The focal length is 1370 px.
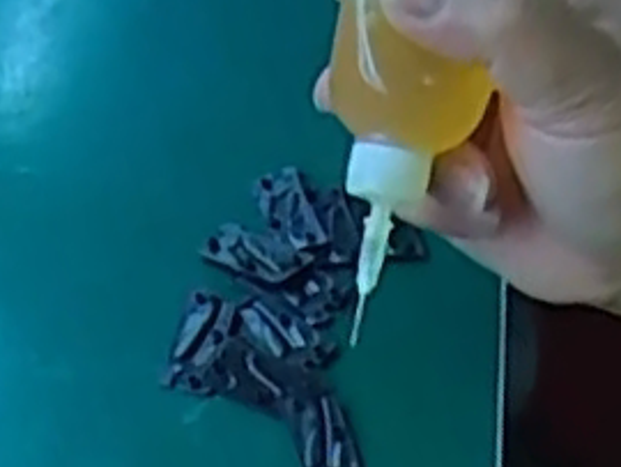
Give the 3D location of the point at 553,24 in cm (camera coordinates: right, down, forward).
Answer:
(5.7, -4.9, 32.3)

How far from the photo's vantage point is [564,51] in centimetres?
32.1

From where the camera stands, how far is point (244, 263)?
16.71 inches

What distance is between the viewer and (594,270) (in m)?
0.36

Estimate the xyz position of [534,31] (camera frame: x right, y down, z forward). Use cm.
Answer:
(5.1, -4.6, 31.6)

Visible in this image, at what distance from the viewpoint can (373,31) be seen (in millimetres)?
328

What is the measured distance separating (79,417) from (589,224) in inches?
6.18

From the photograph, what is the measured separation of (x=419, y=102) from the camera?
1.112 feet

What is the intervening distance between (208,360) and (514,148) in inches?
4.56

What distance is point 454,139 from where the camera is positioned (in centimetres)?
34.1

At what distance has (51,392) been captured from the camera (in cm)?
40.2

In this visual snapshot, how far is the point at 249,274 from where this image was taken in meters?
0.42

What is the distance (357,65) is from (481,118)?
3.4 cm

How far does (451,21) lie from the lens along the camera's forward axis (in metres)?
0.32

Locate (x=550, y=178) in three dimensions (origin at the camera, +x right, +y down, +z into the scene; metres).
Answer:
(0.060, -0.014, 0.344)
